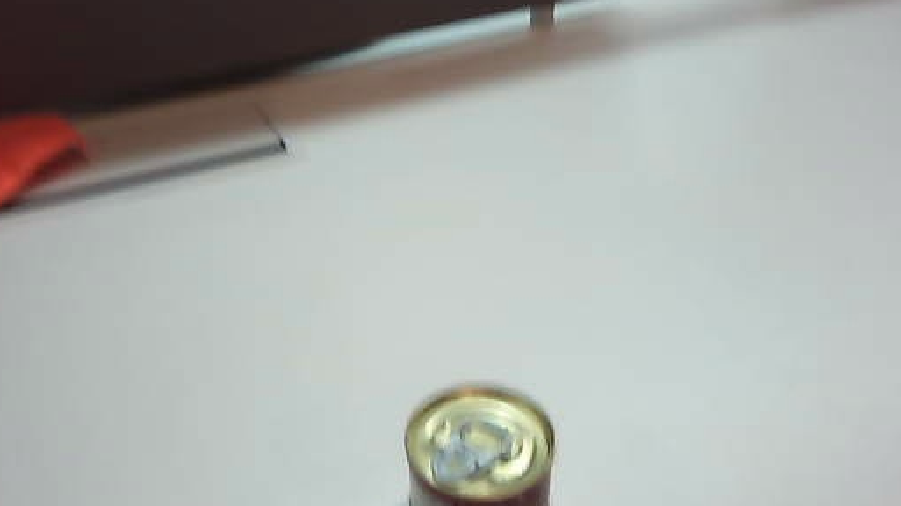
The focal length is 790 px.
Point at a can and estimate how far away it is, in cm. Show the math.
Location: (478, 440)
Opposite edges: (410, 498), (548, 498)
Size in the image = 548 - 410 = 138 px
True size ~ 5.0 cm
Depth = focal length * true size / size in the image = 790 * 5.0 / 138 = 28.6 cm
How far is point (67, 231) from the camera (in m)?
0.543
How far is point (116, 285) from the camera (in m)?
0.492
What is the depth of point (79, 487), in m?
0.368
